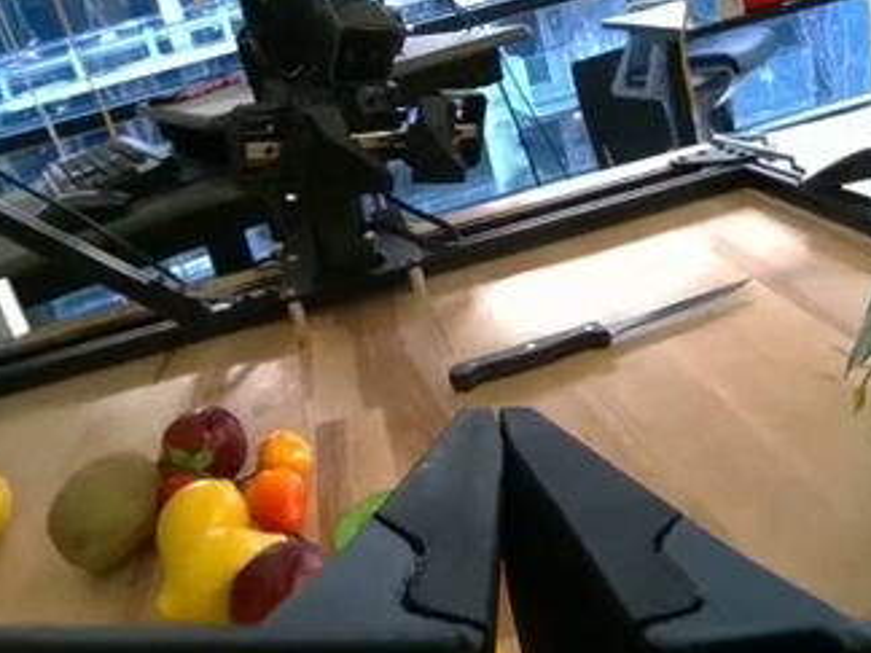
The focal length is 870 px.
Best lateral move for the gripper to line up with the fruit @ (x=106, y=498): left.
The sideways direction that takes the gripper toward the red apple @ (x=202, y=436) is left.
